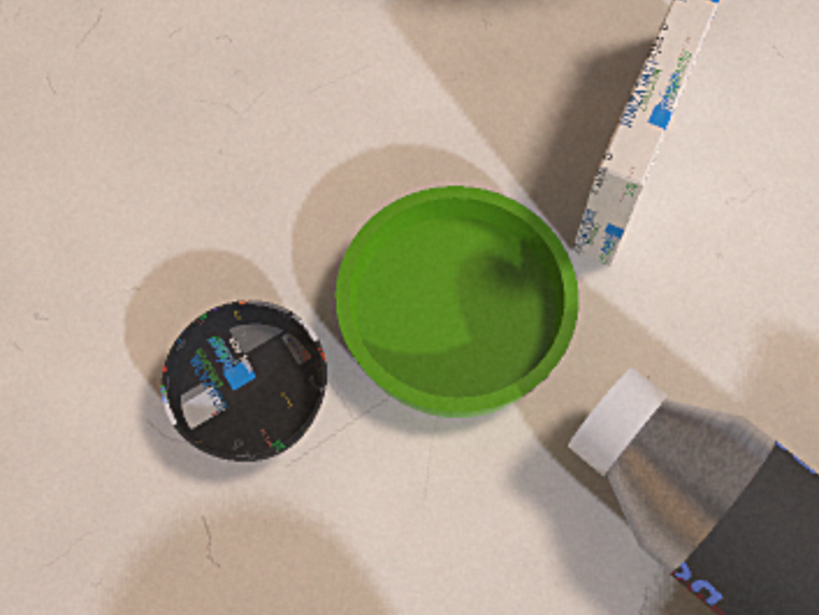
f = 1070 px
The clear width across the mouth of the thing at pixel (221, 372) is 1.9 in.
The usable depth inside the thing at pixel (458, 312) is 0.4 in.
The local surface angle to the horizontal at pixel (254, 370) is 0°.
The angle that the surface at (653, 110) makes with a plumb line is 90°.
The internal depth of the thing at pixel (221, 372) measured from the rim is 0.5 in.
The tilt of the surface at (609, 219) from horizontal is 90°.
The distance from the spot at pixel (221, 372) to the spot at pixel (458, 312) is 3.1 in.
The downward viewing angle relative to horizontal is 69°.
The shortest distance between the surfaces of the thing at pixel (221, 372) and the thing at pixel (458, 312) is 0.3 in.
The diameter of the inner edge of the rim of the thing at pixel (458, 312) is 2.7 in.
